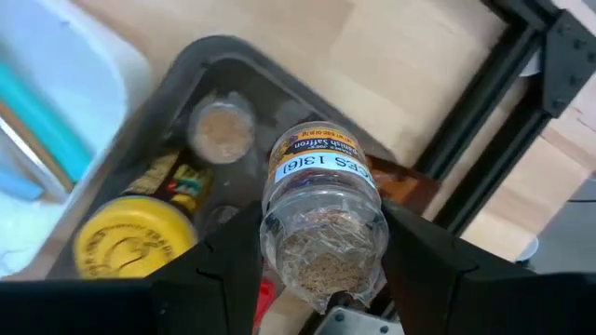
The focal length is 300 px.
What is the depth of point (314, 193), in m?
0.084
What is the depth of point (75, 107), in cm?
20.2
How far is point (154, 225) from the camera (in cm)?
13.2
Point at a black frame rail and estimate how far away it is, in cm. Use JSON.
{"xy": [545, 32], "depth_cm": 23.1}
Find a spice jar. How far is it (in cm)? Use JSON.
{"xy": [323, 227], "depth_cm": 7.9}
